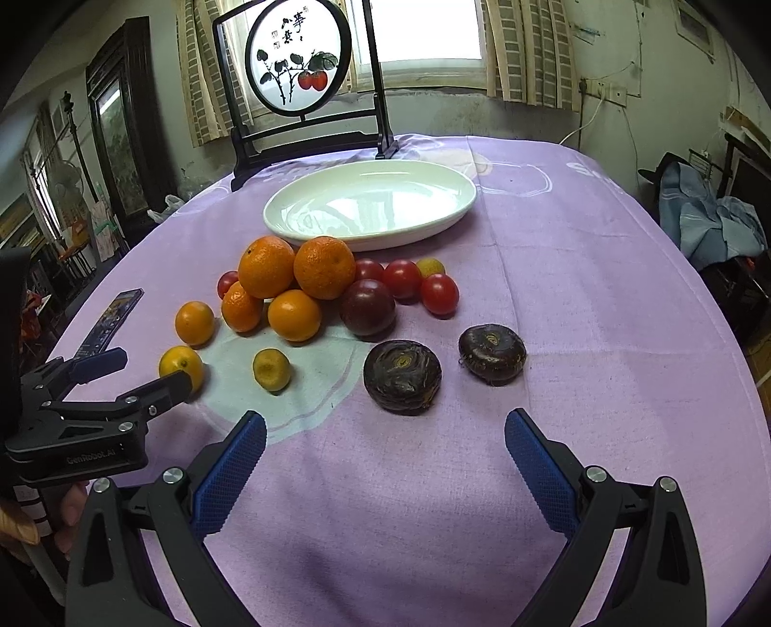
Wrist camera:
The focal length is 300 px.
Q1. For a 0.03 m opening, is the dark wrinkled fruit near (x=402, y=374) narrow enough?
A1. no

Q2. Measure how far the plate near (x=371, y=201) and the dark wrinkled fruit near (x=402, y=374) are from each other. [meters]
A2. 0.277 m

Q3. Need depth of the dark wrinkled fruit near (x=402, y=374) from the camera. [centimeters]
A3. 15.8 cm

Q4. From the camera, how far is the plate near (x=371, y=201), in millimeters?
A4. 359 mm

